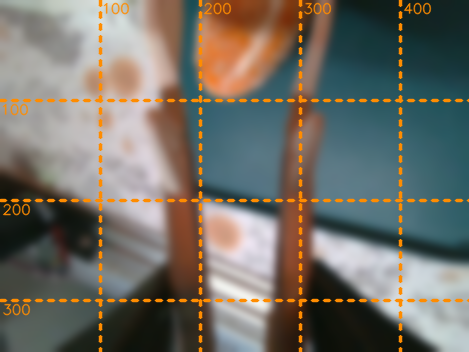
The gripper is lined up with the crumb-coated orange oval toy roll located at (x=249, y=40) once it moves 0.2 in right and 2.7 in up.
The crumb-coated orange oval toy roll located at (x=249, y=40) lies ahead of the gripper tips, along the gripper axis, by 4.5 in.
